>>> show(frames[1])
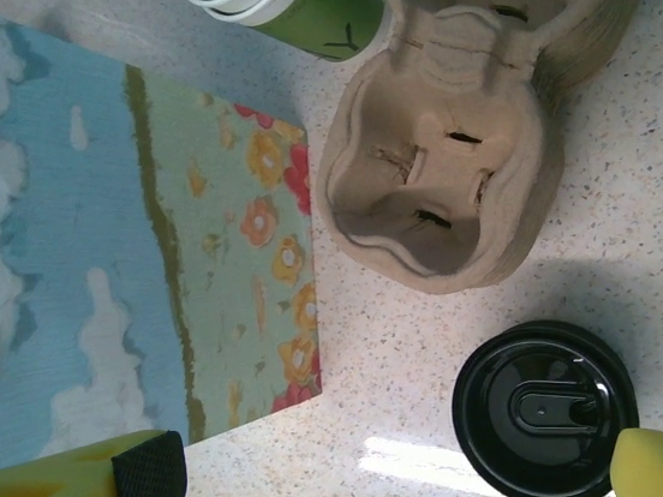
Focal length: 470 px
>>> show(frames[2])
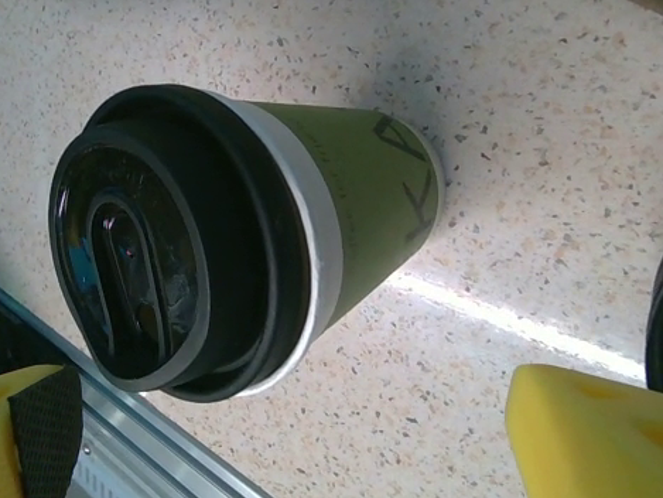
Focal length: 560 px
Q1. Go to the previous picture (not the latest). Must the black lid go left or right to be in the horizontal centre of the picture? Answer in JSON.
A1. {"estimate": "left"}

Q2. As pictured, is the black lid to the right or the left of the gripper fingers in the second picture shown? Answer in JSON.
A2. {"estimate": "left"}

